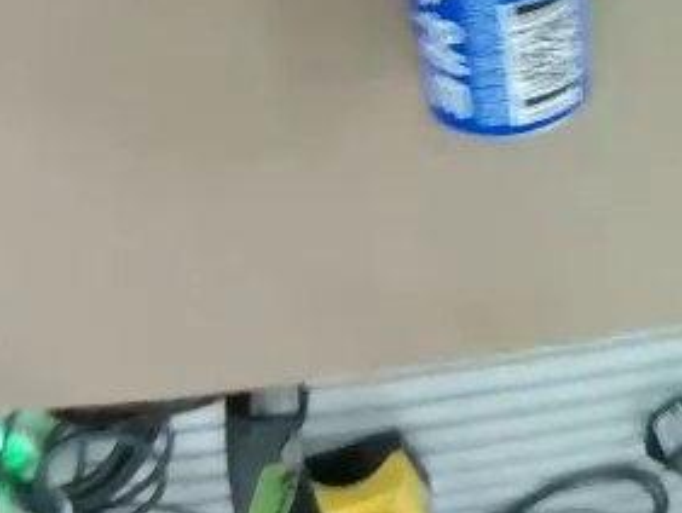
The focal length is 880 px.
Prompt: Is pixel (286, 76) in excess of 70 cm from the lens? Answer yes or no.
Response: no

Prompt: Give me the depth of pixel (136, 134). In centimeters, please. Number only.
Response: 30.0

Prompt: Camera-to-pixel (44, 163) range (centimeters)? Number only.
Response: 30.4

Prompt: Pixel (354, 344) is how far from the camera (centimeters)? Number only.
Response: 37.8

